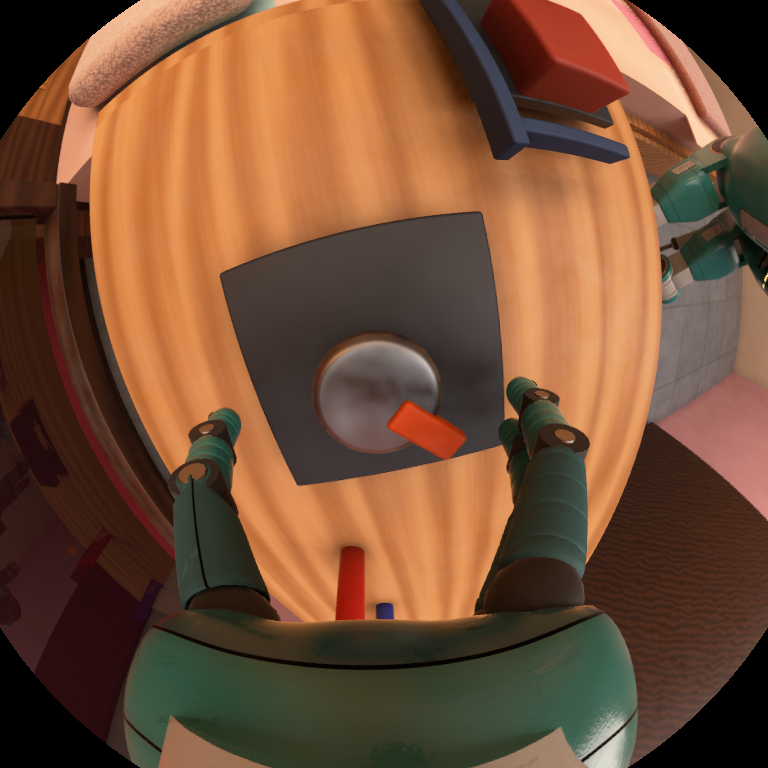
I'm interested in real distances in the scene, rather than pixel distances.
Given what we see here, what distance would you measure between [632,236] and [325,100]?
0.859 ft

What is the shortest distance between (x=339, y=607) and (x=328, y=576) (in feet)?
0.34

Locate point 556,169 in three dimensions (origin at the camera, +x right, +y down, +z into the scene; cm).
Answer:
(12.5, -15.5, 12.7)

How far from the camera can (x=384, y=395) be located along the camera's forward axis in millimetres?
99

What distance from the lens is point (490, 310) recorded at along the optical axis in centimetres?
13.2

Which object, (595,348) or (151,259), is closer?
(151,259)

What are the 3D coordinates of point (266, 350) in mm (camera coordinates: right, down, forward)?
(-62, -18, 134)

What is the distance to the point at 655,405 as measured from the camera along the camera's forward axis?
108.3 centimetres

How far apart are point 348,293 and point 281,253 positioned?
0.04 m

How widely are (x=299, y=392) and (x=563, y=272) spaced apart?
7.66 inches

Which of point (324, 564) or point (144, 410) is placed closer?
point (144, 410)

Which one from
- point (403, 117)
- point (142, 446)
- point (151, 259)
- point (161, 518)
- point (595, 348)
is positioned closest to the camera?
point (403, 117)

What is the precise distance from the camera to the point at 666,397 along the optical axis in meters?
1.07

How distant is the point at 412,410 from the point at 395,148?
0.16 meters

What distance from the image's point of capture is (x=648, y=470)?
2.748 ft

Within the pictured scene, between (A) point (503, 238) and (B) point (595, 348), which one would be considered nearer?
(A) point (503, 238)

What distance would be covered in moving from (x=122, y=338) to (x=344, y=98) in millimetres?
251

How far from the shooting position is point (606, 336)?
0.17 metres

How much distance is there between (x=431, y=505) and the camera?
22.6 cm

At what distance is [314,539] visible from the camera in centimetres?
23.9

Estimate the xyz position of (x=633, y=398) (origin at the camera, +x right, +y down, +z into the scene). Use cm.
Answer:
(25.7, 1.5, 19.9)

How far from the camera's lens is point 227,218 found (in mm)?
135

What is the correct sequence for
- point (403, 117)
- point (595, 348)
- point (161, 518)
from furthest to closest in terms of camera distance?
point (161, 518)
point (595, 348)
point (403, 117)
